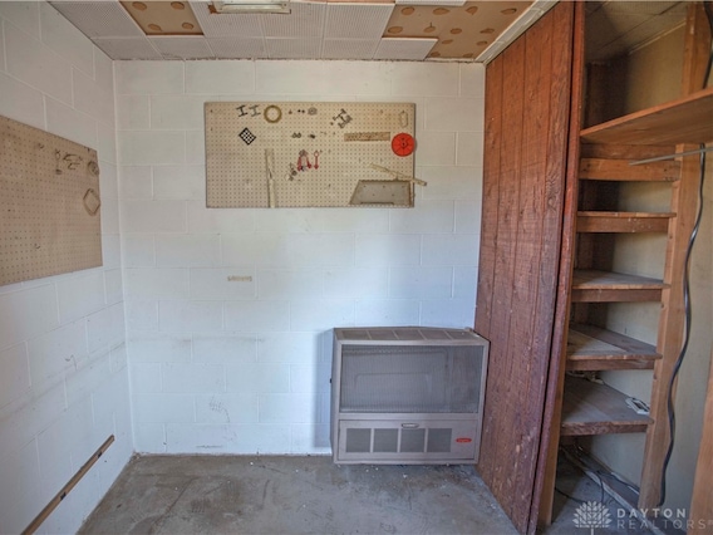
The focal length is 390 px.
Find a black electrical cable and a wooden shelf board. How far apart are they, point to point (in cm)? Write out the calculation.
Black electrical cable: at (688, 323), depth: about 175.7 cm
Wooden shelf board: at (621, 221), depth: about 174.8 cm
Difference in the image plane: about 54.4 cm
Depth difference = 175.7 - 174.8 = 0.9 cm
Distance = sqrt(difference in the image plane^2 + depth difference^2) = sqrt(54.4^2 + 0.9^2) = 54.4 cm
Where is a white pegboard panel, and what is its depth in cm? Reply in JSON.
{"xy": [305, 152], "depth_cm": 220.9}
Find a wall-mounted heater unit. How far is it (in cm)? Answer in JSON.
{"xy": [407, 396], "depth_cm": 212.7}
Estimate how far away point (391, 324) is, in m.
2.32
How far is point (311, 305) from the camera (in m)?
2.30
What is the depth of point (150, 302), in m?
2.29
